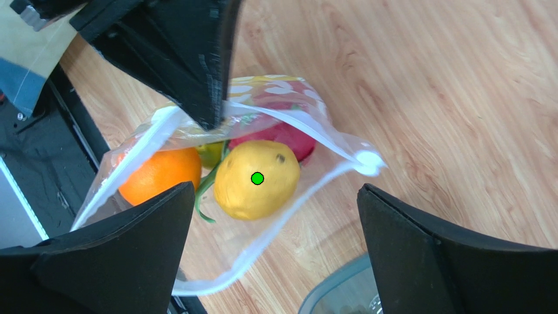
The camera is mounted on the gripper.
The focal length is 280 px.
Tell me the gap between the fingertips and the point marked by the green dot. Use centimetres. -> 6.7 centimeters
